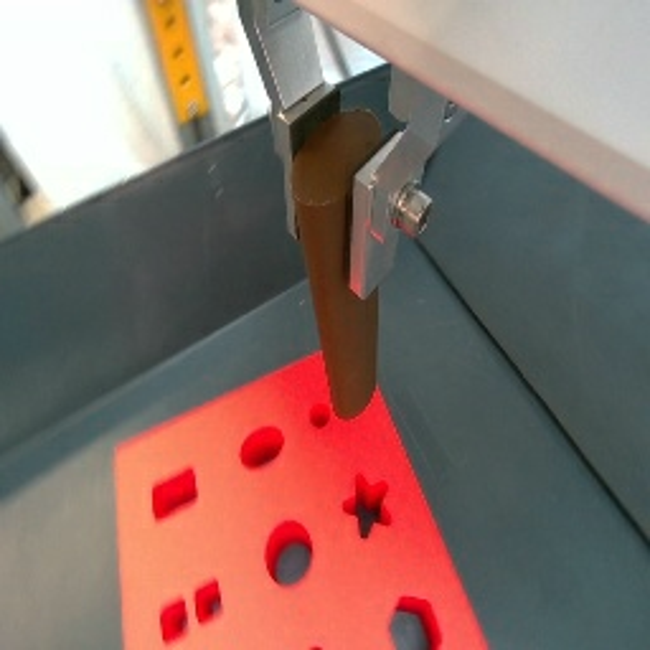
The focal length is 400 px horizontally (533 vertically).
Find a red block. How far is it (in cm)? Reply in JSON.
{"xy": [214, 498], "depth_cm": 31.5}
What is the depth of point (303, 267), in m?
0.472
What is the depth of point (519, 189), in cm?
40.7
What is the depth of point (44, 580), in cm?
33.9
